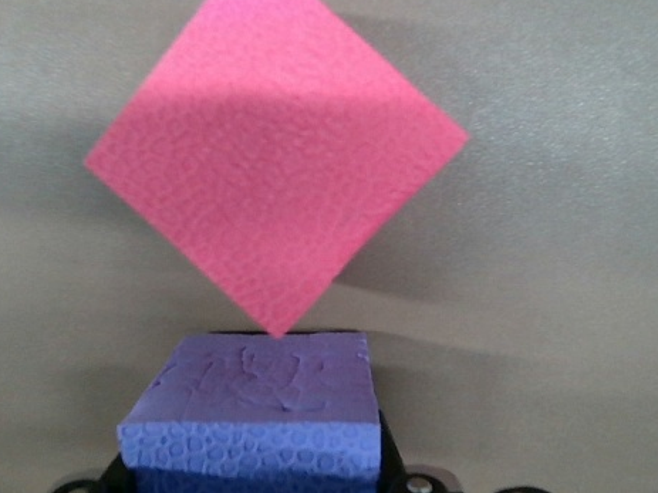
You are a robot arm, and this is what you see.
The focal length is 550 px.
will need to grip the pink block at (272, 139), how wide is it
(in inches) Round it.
2in or so.
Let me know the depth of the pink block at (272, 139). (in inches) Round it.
Roughly 4in from the viewpoint.
